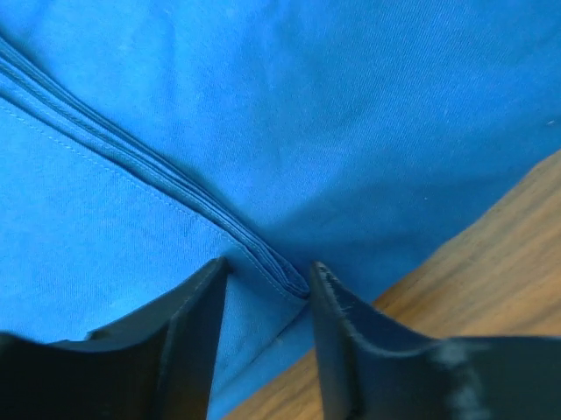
### Of the two, point (145, 318) and point (131, 136), which is closest to the camera?
That's point (145, 318).

### Looking at this photo, what's the depth of point (294, 27)?
That's 11.4 cm.

### Which is nearer to us in this shot, point (310, 374) or point (468, 82)?
The closer one is point (468, 82).

### How far does the camera sit from point (507, 265)?
13.7 cm from the camera.

